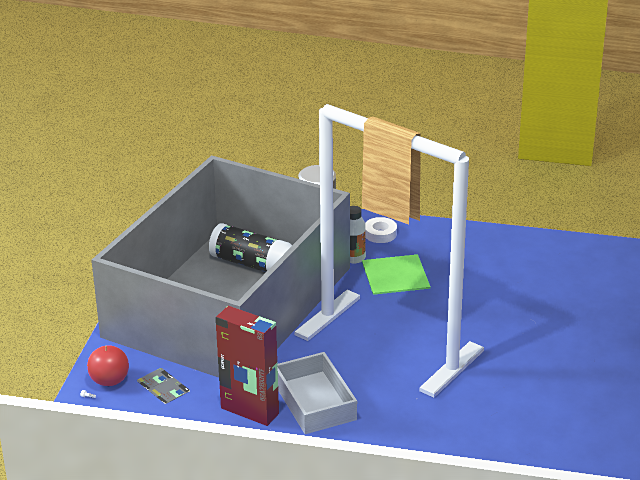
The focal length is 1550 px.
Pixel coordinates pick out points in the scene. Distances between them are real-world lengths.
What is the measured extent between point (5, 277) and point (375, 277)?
1.628m

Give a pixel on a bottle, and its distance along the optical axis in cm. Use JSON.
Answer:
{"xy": [246, 247], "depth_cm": 292.5}

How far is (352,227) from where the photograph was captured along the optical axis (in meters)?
2.936

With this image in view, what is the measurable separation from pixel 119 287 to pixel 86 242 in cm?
171.3

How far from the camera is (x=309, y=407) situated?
8.591ft

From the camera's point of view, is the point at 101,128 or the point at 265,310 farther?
the point at 101,128

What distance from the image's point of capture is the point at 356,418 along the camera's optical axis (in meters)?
2.592

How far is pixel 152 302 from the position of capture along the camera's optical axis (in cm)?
267.7

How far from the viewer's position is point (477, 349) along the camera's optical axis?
2731mm

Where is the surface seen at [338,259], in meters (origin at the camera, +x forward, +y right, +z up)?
(2.903, 0.035, -0.037)

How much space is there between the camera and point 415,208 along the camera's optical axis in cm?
259.8

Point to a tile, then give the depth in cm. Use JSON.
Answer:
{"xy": [395, 274], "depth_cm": 293.9}

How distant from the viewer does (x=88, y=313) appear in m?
4.099

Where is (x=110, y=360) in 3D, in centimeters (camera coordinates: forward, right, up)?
(263.9, -35.6, -20.5)

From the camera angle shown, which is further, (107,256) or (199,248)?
(199,248)

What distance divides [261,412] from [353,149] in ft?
7.555

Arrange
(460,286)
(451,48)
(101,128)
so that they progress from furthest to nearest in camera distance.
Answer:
(451,48), (101,128), (460,286)

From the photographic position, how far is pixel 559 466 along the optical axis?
2.494 m

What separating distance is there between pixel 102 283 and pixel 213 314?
0.748ft
